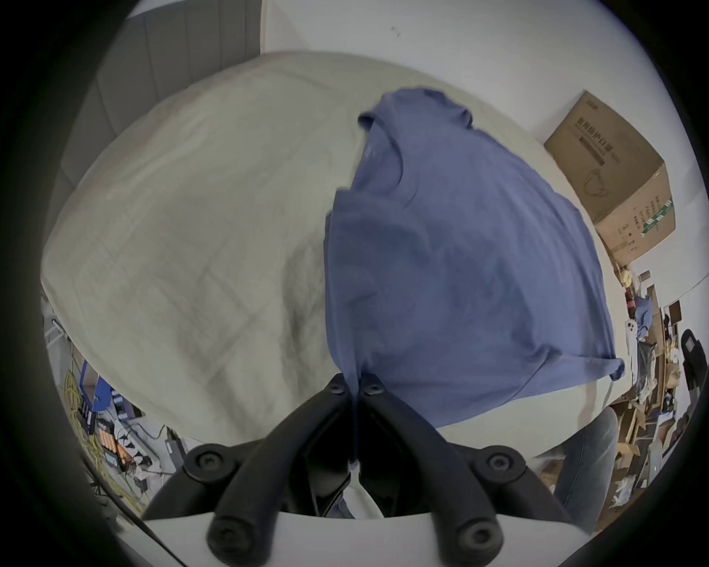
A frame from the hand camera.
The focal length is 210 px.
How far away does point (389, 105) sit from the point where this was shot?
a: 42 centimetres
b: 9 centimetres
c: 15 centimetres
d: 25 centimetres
d
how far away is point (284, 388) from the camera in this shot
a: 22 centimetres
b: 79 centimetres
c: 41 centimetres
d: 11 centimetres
d
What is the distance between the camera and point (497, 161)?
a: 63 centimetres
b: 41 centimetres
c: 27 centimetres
c
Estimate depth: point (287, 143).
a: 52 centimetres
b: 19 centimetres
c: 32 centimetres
b
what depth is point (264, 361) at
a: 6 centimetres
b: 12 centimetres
b
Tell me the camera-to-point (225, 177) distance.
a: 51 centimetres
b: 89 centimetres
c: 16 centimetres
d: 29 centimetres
c
